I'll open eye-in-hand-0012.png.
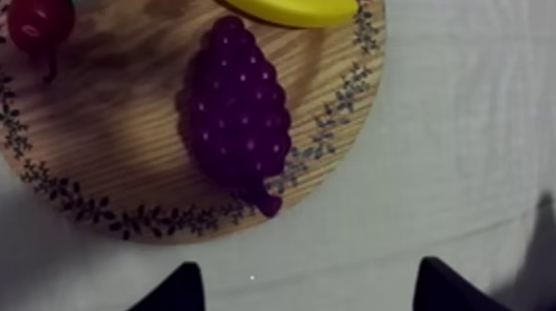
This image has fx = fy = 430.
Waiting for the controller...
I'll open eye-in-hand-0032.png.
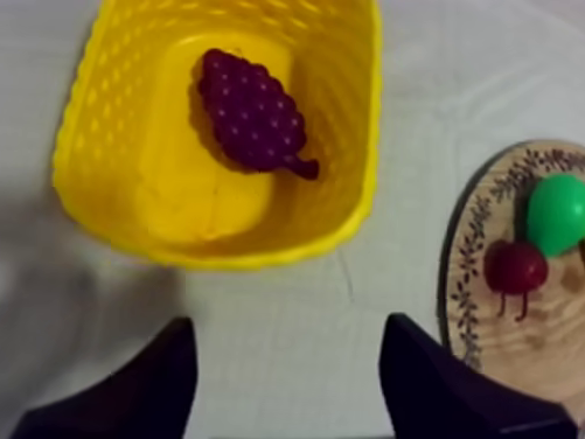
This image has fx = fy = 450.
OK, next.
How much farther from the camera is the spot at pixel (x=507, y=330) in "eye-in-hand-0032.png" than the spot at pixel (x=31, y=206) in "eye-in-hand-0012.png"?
3 in.
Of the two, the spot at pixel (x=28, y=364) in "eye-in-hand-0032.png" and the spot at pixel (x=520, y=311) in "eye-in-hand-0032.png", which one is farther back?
The spot at pixel (x=520, y=311) in "eye-in-hand-0032.png".
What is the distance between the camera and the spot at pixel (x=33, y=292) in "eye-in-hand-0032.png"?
13 in.
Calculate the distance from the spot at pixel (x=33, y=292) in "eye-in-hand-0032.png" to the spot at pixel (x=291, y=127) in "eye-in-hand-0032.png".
10 in.
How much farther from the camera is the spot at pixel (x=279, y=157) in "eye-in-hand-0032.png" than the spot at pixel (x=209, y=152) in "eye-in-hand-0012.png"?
2 in.
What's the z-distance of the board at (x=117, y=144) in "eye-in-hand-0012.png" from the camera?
12 in.
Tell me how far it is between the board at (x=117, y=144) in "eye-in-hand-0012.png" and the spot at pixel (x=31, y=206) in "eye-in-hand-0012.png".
3 in.
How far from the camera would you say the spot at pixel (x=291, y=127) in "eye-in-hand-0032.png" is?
13 in.
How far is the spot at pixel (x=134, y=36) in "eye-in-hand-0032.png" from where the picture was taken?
12 in.
